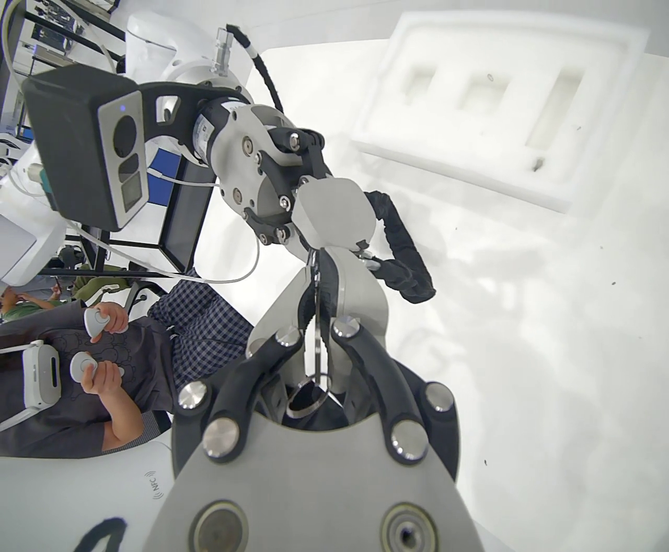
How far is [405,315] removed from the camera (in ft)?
1.195

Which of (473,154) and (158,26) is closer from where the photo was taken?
(158,26)

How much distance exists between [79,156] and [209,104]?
10.3cm

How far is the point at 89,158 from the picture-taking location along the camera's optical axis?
0.095 meters

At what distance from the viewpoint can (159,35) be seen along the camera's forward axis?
186 mm

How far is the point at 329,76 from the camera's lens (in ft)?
1.531

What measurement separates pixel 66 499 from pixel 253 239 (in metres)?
0.477

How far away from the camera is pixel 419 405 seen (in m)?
0.067

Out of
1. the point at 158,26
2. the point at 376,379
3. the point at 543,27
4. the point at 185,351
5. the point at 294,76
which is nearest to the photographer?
the point at 376,379

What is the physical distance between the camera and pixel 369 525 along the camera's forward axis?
0.044m

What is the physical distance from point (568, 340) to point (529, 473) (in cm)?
16.5

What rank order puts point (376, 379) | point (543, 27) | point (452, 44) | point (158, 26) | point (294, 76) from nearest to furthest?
point (376, 379)
point (158, 26)
point (543, 27)
point (452, 44)
point (294, 76)

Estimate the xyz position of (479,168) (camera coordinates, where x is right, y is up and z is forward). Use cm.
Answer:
(18.7, 11.7, 28.4)

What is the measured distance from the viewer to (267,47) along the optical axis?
1.524 meters

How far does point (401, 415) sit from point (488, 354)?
12.41 inches

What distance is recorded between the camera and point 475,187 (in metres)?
0.318

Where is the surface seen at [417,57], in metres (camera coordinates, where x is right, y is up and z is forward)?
(0.139, 0.299, 0.337)

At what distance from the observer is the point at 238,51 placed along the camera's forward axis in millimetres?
1677

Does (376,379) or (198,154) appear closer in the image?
(376,379)

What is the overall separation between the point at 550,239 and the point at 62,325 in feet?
3.548

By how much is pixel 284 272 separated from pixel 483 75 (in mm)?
435

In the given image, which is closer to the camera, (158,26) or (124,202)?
(124,202)

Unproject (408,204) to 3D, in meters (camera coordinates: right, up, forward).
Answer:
(0.130, 0.093, 0.370)
